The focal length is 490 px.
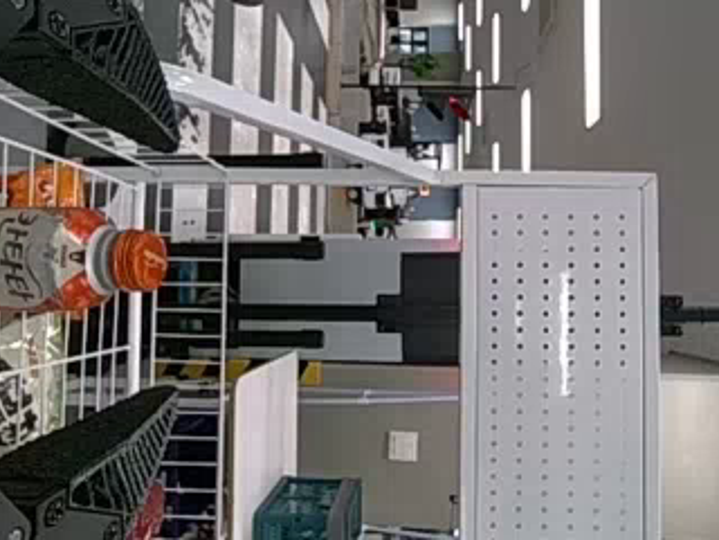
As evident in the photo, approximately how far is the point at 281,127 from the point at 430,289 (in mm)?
1151

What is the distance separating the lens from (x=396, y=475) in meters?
2.103

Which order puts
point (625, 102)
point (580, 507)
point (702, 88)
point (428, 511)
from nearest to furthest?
point (580, 507) < point (428, 511) < point (702, 88) < point (625, 102)

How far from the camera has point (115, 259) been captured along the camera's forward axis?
0.284 metres

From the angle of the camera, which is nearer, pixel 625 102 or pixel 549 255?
pixel 549 255

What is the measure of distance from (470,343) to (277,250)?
65.8cm

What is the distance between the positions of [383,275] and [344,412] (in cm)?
62.6

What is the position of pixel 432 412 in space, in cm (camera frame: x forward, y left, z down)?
(209.0, -31.5, 61.4)

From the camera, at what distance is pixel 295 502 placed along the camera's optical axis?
4.506ft

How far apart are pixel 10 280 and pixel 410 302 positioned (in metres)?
1.171

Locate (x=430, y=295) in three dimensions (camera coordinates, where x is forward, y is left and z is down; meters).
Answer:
(1.430, -0.209, 0.076)

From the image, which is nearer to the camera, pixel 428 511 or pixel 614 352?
pixel 614 352

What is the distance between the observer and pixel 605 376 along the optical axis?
0.469 m

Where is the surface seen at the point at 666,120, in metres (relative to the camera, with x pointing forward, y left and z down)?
(2.748, -1.771, -0.863)

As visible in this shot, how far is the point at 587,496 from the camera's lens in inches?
18.42

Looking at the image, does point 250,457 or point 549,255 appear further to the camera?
point 250,457

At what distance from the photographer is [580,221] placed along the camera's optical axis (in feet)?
1.557

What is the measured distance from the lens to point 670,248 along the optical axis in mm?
2645

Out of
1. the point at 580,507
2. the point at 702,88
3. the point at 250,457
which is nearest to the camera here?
the point at 580,507

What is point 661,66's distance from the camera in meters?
2.837

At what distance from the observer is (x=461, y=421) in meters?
0.478

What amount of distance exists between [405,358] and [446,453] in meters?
0.795

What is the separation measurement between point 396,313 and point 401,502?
114.1cm
